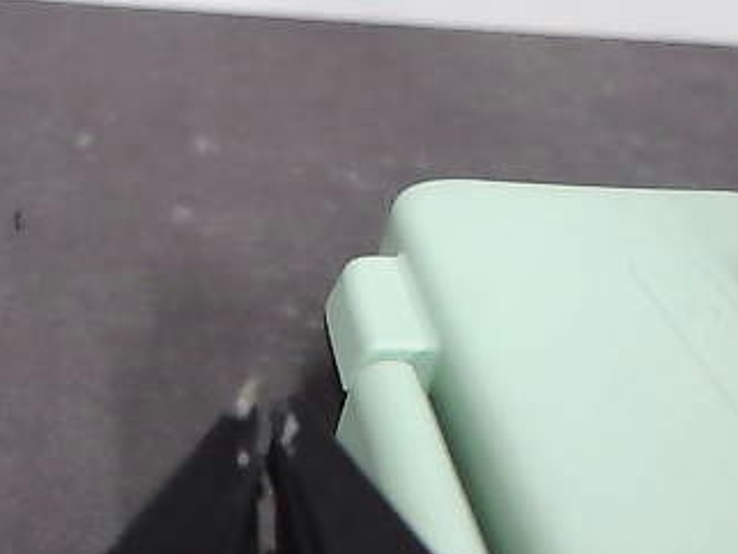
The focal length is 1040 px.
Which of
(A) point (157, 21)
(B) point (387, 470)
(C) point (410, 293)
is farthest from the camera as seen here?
(A) point (157, 21)

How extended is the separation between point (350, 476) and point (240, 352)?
1.058 feet

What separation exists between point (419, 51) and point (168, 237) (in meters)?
0.31

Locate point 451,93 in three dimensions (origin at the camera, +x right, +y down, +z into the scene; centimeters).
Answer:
(5.3, -11.7, 66.5)

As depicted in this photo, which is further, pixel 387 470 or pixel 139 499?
pixel 139 499

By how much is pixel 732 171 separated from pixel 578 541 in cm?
44.2

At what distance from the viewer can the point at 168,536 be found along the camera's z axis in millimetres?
88

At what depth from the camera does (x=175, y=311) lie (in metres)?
0.43

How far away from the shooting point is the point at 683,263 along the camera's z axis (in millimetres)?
357

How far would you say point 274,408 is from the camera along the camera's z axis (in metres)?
0.11

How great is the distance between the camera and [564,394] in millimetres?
289

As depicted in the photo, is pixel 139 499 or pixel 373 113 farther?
pixel 373 113

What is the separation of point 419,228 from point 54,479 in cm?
14.7

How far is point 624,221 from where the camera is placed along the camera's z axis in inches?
14.72

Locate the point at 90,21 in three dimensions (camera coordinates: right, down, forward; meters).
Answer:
(-0.184, -0.169, 0.667)

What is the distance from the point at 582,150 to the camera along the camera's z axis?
0.63 m

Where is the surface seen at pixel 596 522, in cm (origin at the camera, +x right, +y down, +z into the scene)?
(5.1, 5.6, 25.3)

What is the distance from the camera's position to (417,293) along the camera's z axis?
32.9 cm

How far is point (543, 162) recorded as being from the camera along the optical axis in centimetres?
60.6

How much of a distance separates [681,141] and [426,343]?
0.41 m

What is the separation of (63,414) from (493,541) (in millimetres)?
175

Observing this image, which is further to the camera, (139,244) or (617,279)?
(139,244)

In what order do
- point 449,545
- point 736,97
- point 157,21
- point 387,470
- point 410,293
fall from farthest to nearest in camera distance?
point 736,97 > point 157,21 > point 410,293 > point 387,470 > point 449,545
